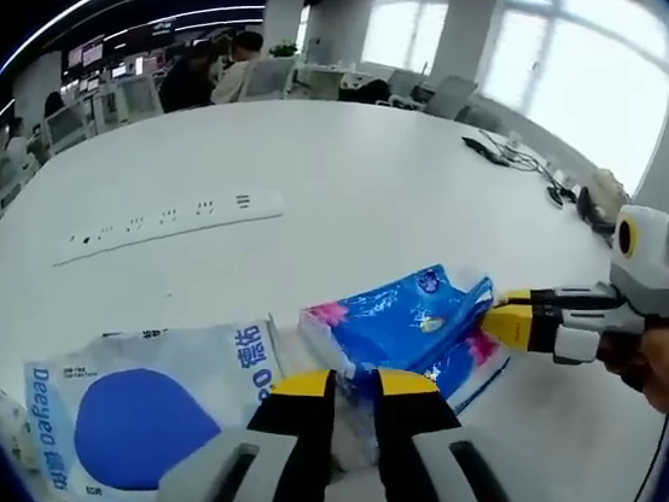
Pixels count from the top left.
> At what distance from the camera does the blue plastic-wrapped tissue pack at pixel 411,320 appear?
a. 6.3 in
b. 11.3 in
a
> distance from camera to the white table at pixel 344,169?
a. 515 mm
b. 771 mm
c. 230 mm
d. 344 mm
d
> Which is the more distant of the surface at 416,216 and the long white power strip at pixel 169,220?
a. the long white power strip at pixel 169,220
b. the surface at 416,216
b
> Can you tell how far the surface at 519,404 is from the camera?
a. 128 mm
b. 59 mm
a
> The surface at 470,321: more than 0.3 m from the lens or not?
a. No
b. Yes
a
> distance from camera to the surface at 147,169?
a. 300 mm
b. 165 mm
a
